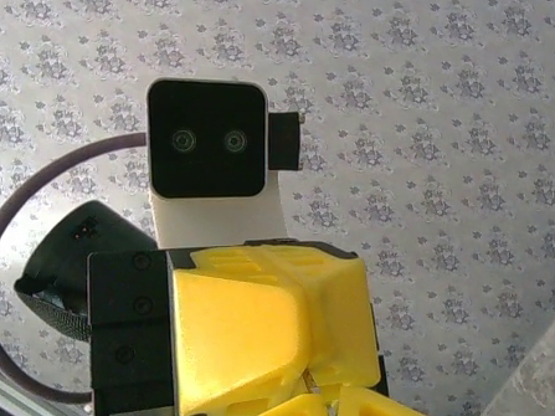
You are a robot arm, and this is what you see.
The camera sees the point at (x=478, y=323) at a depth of seventy-three centimetres.
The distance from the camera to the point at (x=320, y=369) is ten centimetres.
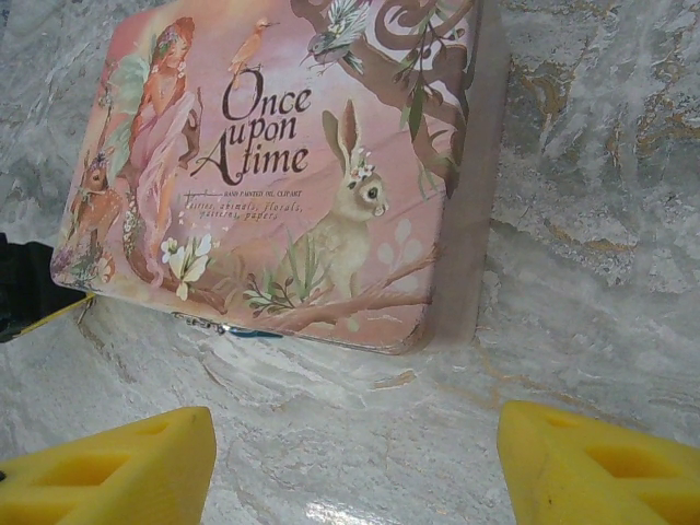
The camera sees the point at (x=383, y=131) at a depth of sixteen centimetres.
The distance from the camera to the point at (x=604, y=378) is nineteen centimetres.
